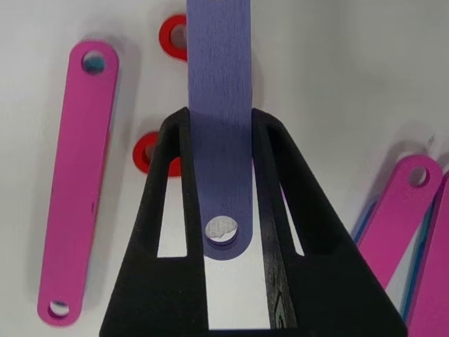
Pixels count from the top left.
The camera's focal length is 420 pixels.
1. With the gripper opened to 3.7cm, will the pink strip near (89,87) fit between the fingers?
yes
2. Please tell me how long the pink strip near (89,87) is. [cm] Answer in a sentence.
Judging from the image, the pink strip near (89,87) is about 12.9cm long.
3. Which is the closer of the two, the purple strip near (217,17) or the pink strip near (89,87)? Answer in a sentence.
Out of the purple strip near (217,17) and the pink strip near (89,87), closest to the camera is the purple strip.
